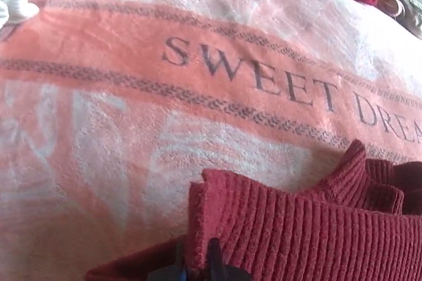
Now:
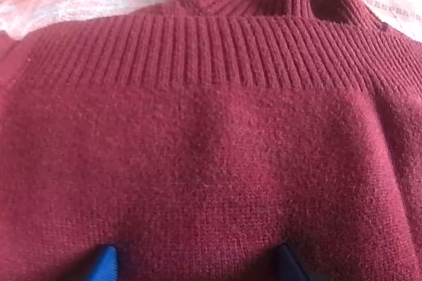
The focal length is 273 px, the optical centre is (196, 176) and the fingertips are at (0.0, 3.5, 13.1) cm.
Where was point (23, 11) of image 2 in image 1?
[141, 121]
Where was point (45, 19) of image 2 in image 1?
[180, 155]
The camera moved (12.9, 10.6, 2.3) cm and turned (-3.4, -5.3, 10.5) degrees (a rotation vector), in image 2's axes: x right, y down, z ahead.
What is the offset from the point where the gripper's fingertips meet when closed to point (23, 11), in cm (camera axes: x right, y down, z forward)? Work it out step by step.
Same point in image 1: (141, 121)
Lens distortion: too large to triangulate
Estimated depth ≈ 18.0 cm
Right of the camera ≈ -16.0 cm
Down from the camera ≈ -15.3 cm
Offset = (right, down, depth) - fingertips = (-16.0, -15.3, 18.0) - (0.0, 3.5, 13.1) = (-16.0, -18.8, 4.9) cm
Between the fingers? no
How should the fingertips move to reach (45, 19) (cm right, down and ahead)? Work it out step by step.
Same point in image 1: (180, 155)
Lens distortion: too large to triangulate
Estimated depth ≈ 17.5 cm
Right of the camera ≈ -12.6 cm
Down from the camera ≈ -13.2 cm
Offset = (right, down, depth) - fingertips = (-12.6, -13.2, 17.5) - (0.0, 3.5, 13.1) = (-12.6, -16.7, 4.4) cm
Between the fingers? no
